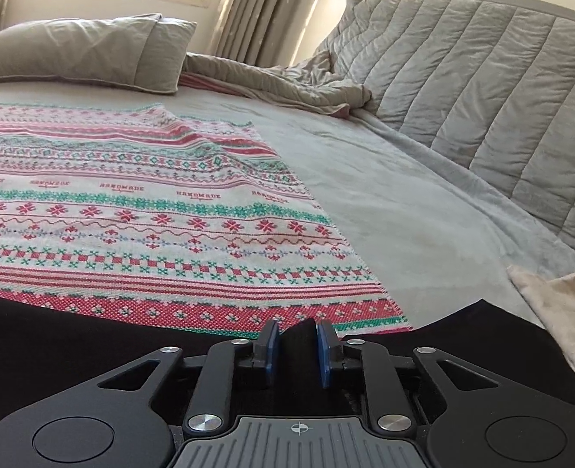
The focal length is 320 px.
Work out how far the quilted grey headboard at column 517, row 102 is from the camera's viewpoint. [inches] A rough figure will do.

approximately 22in

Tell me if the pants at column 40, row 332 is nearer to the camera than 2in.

no

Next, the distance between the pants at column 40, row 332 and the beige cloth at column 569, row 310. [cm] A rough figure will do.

approximately 49cm

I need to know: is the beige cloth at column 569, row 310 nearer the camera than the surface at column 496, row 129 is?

yes

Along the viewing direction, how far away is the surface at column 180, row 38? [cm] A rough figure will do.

approximately 66cm

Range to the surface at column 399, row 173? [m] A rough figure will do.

approximately 0.59m

